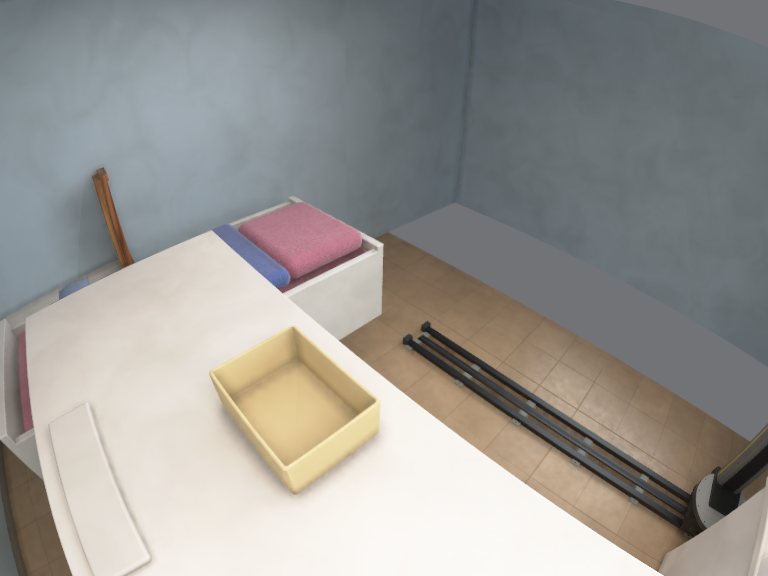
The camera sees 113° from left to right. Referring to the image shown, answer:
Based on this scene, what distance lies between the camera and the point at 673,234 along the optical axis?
291.1cm

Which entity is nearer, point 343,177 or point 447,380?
point 447,380

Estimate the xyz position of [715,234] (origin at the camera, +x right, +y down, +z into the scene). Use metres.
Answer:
(2.965, -0.479, 2.581)

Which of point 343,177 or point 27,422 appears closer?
point 27,422

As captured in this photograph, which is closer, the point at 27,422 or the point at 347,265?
the point at 27,422

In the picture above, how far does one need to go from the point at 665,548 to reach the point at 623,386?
125.6cm

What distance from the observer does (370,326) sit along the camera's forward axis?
2.933 metres

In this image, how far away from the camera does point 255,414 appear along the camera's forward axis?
38.48 inches

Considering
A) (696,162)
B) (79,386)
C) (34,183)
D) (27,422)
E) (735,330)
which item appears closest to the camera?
(79,386)

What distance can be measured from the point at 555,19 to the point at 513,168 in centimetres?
168.3

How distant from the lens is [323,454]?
80.1cm

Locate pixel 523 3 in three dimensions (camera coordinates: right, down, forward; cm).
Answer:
(136.4, -278.1, 293.5)

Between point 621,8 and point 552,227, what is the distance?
2.387 meters

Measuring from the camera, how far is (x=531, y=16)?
2.957m

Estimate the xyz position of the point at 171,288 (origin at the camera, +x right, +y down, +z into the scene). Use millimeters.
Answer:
(-858, 2, 1415)

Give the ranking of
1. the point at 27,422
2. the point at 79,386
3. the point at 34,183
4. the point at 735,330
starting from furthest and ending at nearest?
the point at 735,330 → the point at 34,183 → the point at 27,422 → the point at 79,386

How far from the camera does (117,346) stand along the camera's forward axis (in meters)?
1.143

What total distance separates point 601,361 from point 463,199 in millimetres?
2684

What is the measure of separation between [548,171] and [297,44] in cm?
270.5

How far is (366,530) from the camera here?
2.454ft

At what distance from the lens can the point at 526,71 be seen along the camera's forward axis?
10.844ft

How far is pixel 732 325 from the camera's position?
105.89 inches

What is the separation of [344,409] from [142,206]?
2026mm
